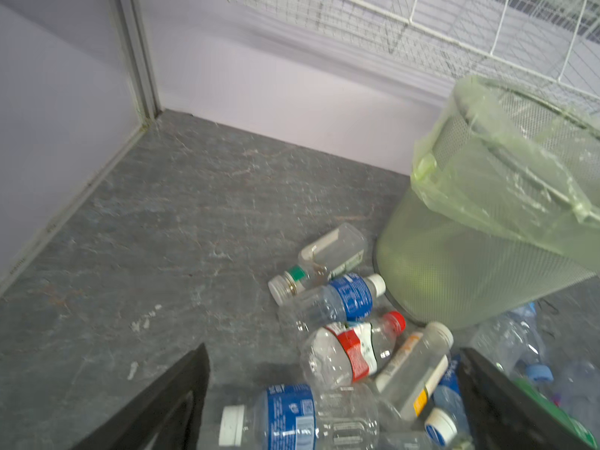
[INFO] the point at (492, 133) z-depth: 19.9 centimeters
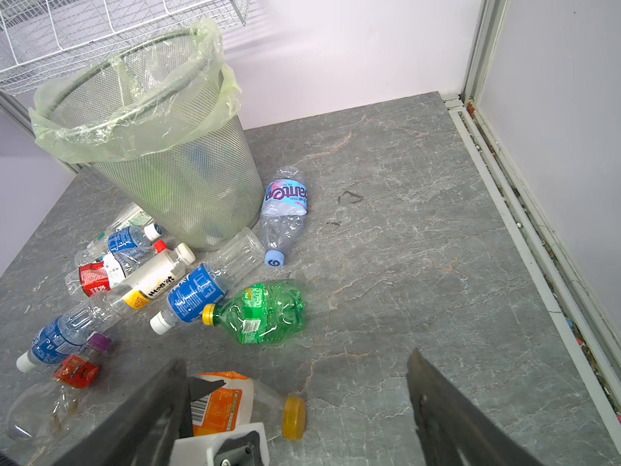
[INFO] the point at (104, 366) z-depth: 43.1 centimeters
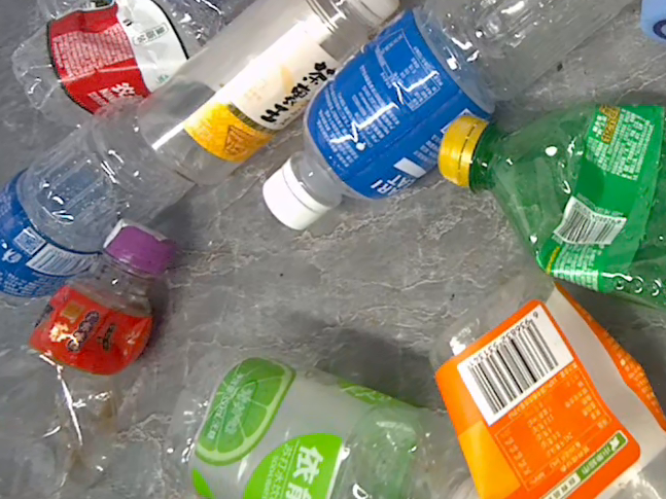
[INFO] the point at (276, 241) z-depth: 42.9 centimeters
